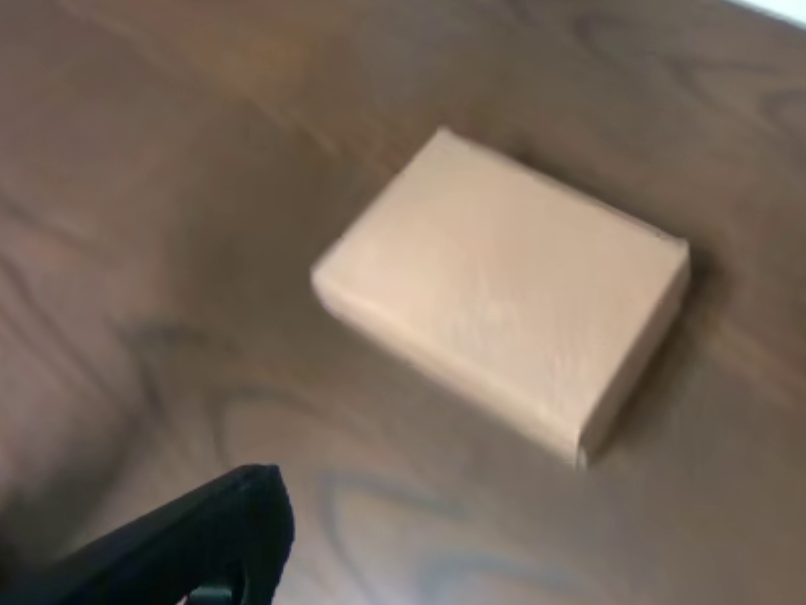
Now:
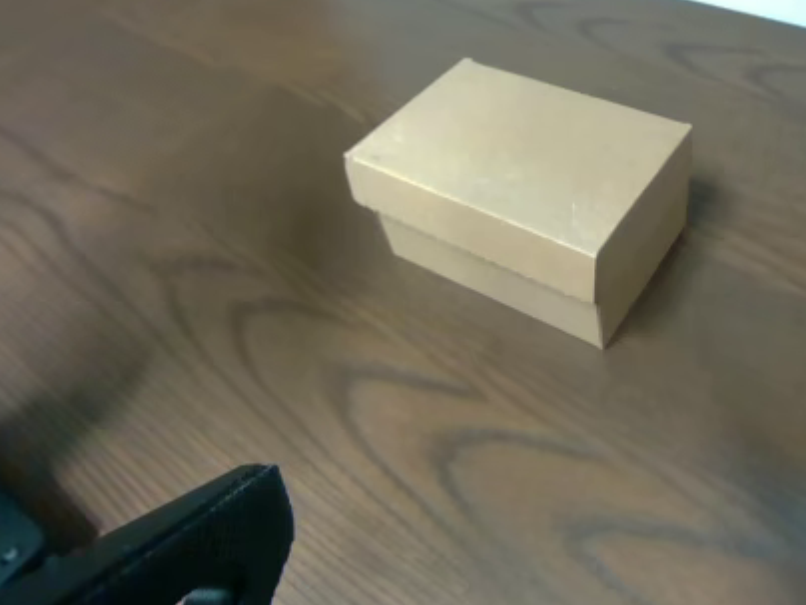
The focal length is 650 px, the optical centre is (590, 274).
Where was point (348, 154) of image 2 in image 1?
[317, 271]
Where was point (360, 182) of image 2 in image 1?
[330, 294]
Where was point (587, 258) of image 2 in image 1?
[571, 433]
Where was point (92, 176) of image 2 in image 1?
[49, 214]
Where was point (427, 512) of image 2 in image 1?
out of view
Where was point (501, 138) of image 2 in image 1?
[481, 257]
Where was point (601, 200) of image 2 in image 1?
[586, 357]
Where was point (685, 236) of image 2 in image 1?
[678, 326]
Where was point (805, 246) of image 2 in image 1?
[802, 344]
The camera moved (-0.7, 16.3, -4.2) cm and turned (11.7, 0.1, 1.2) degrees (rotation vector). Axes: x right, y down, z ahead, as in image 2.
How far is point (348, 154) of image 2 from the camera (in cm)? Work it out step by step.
Match in image 1: (317, 271)
Lens distortion: small
Without the rotation = (317, 271) rotated by (-11.7, -0.1, -1.2) degrees = (311, 411)
Disparity in y = 411 - 154 = 257 px
Pixels from centre = 411 - 274 = 137 px
Depth = (focal length * move down - pixels from centre * move ahead) / disparity = (650 * 16.3 - 137 * (-4.2)) / 257 = (10595 - (-575.4)) / 257 = 11170.4 / 257 = 43.5 cm
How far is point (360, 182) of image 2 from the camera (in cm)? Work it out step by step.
Match in image 1: (330, 294)
Lens distortion: small
Without the rotation = (330, 294) rotated by (-11.7, -0.1, -1.2) degrees = (323, 435)
Disparity in y = 435 - 182 = 253 px
Pixels from centre = 435 - 274 = 161 px
Depth = (focal length * move down - pixels from centre * move ahead) / disparity = (650 * 16.3 - 161 * (-4.2)) / 253 = (10595 - (-676.2)) / 253 = 11271.2 / 253 = 44.6 cm
